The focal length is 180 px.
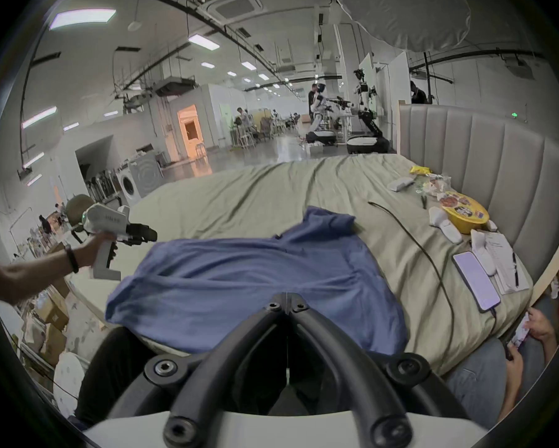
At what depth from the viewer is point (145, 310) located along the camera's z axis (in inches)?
11.97

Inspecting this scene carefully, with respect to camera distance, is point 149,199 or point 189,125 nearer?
point 149,199

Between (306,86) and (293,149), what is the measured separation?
13.025 feet

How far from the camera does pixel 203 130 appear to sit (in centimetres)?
632.8

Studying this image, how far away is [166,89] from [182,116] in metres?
1.62

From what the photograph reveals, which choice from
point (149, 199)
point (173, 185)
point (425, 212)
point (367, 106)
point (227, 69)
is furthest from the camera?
point (227, 69)

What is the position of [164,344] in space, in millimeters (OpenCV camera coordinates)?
(-225, 233, 242)

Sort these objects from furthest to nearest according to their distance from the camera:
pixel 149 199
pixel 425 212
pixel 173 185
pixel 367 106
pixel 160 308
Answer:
1. pixel 367 106
2. pixel 173 185
3. pixel 149 199
4. pixel 425 212
5. pixel 160 308

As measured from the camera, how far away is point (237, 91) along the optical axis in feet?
20.47

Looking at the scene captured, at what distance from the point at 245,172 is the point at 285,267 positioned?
845 millimetres

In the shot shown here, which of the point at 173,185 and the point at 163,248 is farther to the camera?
the point at 173,185

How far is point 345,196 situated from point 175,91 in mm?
8115

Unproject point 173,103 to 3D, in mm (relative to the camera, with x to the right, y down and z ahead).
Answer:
(-4811, -5284, 5701)

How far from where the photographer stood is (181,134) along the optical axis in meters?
6.25

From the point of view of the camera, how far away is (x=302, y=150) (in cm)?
392.1

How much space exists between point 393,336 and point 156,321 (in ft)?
1.48

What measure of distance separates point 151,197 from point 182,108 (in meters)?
7.45

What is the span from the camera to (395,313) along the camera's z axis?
228 millimetres

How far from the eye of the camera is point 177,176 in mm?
4340

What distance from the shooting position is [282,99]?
6.07 m

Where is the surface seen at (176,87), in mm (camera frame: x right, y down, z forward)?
(-4093, -5266, 4732)

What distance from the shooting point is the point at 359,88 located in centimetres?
197.2

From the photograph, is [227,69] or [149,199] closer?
[149,199]
